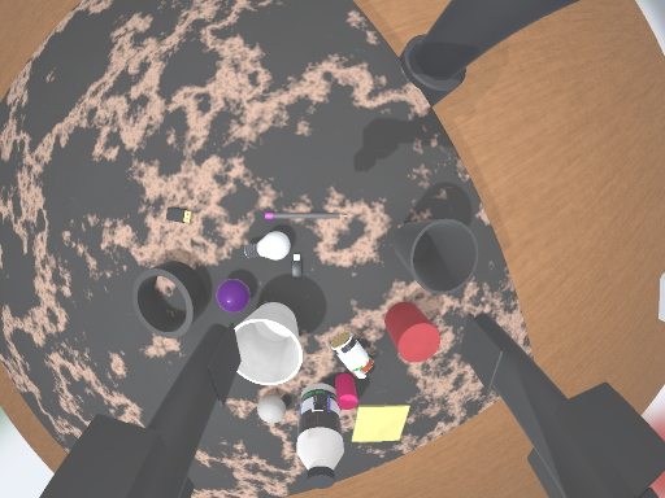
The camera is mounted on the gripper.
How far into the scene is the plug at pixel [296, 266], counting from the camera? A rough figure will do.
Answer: 35 cm.
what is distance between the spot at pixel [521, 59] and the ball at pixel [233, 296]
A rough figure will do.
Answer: 176 cm.
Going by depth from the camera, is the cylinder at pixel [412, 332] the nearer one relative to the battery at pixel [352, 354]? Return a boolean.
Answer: True
